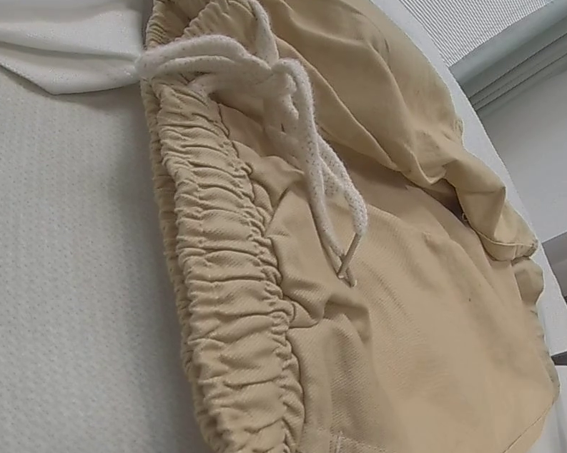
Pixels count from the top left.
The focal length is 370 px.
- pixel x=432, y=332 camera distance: 7.3 in
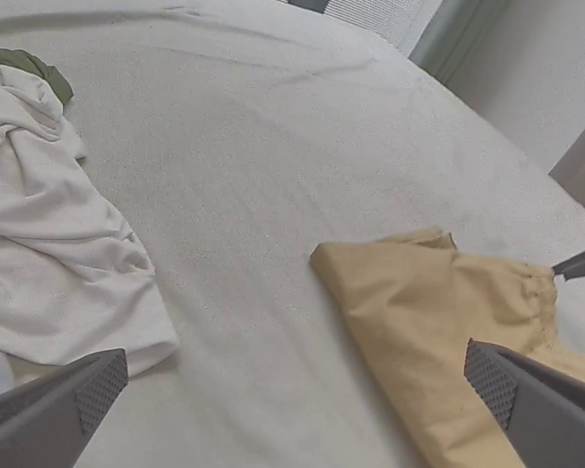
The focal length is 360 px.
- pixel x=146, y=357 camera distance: 8.0 in
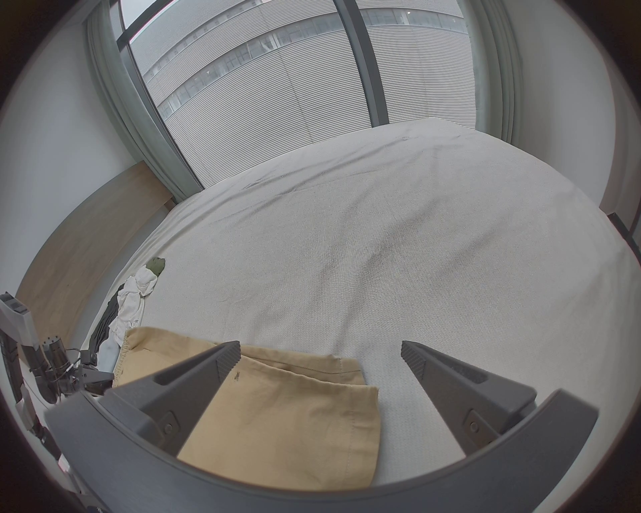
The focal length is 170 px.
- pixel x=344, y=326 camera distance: 6.7 in
